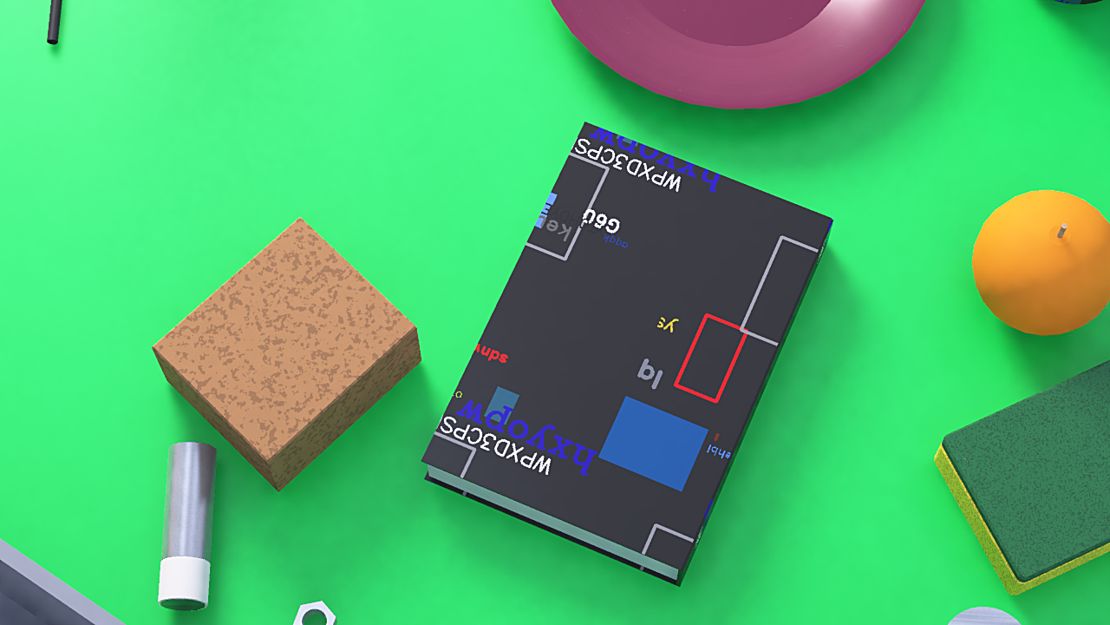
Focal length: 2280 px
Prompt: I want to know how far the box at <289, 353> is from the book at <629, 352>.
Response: Straight line: 14.8 centimetres.

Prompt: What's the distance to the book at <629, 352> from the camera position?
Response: It's 99.8 centimetres away.

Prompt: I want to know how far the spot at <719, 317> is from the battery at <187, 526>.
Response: Straight line: 24.8 centimetres.

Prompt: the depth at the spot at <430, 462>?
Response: 97.9 centimetres, roughly.

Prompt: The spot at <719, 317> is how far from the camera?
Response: I'd estimate 100.4 centimetres.

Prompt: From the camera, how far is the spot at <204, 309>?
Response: Approximately 98.8 centimetres.

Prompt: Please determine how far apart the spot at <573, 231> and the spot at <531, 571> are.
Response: It comes to 15.3 centimetres.

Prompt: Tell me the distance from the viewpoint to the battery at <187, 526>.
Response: I'd estimate 97.3 centimetres.

